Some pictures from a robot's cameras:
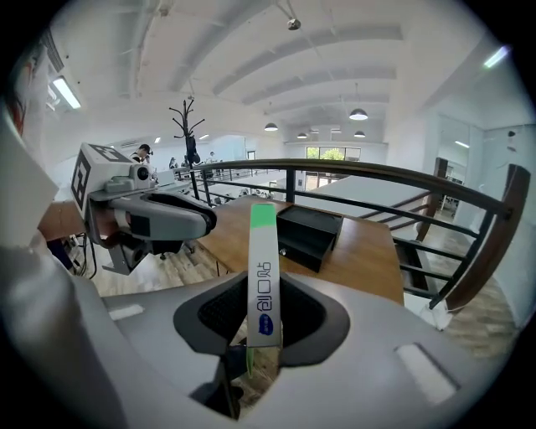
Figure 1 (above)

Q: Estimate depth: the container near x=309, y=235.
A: 43.6 centimetres.
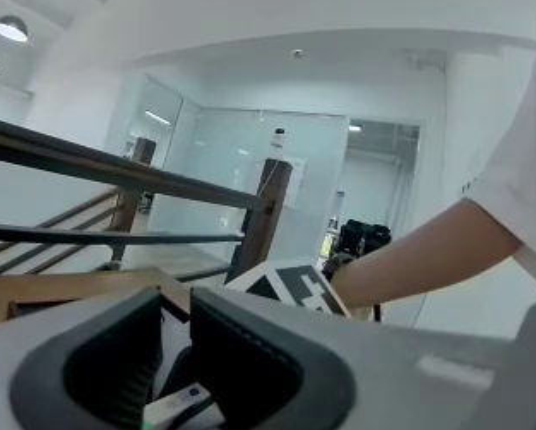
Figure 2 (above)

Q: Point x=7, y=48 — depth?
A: 260.3 centimetres.
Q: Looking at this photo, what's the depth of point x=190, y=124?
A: 399.0 centimetres.
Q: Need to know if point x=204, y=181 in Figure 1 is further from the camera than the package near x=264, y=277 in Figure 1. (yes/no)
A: Yes.
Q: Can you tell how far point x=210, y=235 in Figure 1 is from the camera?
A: 51.5 centimetres.
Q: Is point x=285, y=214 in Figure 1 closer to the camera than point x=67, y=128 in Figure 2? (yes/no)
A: Yes.
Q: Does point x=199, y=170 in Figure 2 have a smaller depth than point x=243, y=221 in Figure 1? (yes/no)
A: No.
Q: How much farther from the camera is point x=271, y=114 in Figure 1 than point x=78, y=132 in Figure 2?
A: 187.6 centimetres.
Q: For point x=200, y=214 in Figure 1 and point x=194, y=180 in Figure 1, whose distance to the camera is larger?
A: Point x=194, y=180 in Figure 1.
